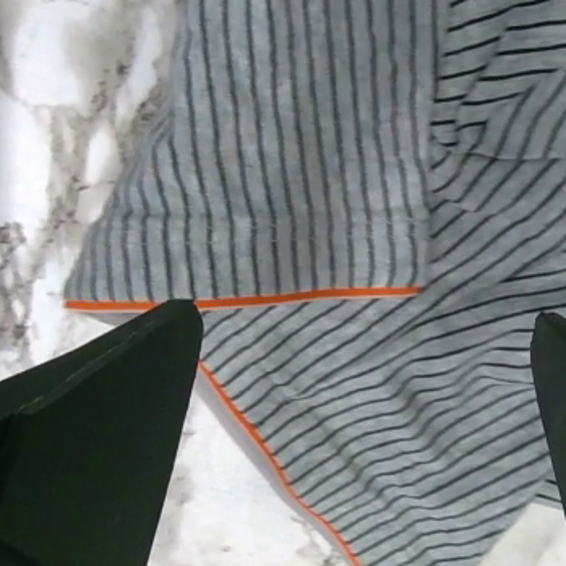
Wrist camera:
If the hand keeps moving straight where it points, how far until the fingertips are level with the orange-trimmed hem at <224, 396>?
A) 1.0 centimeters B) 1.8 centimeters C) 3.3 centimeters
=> C) 3.3 centimeters
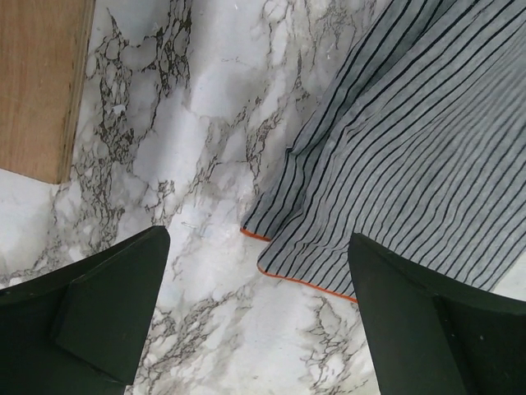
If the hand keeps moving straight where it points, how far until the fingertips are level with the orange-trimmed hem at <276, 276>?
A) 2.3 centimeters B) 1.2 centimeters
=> A) 2.3 centimeters
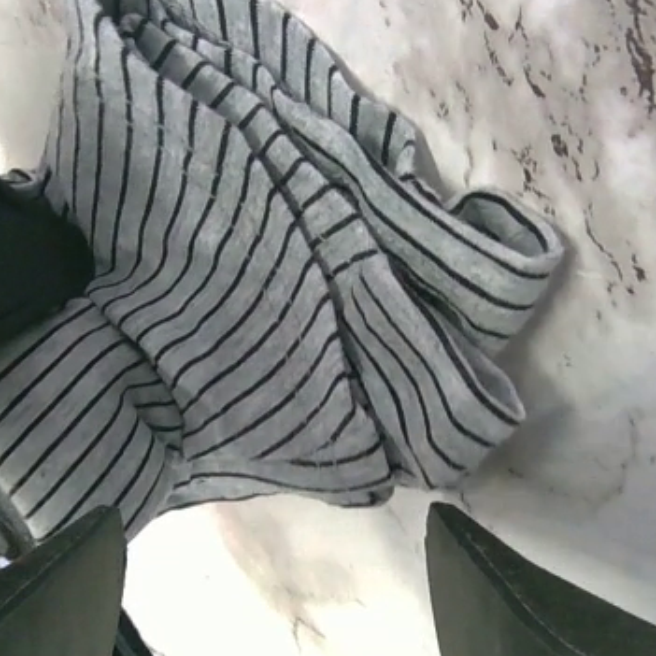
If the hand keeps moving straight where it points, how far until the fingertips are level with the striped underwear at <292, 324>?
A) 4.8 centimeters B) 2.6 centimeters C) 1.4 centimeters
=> B) 2.6 centimeters
